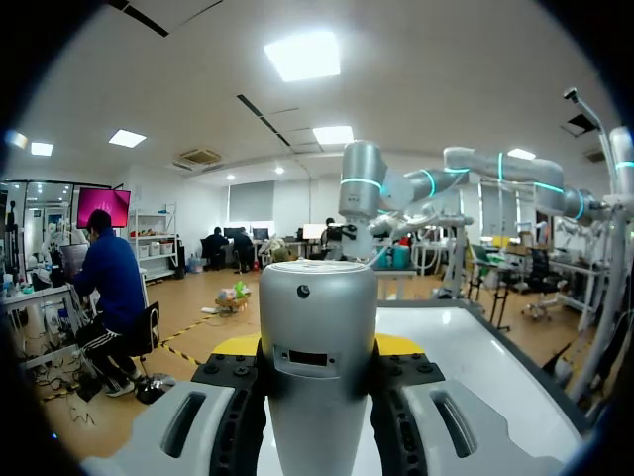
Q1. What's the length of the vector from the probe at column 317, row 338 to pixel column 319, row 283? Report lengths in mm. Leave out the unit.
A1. 20

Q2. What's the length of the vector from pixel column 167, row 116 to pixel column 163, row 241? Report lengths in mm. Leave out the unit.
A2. 2960

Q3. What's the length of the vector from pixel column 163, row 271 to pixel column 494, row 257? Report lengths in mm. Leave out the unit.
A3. 6866

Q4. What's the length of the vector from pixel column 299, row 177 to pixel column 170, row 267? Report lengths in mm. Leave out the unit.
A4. 3924

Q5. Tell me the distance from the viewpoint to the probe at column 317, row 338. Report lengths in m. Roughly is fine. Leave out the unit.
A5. 0.07

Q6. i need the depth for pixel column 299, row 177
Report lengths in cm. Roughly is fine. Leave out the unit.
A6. 519

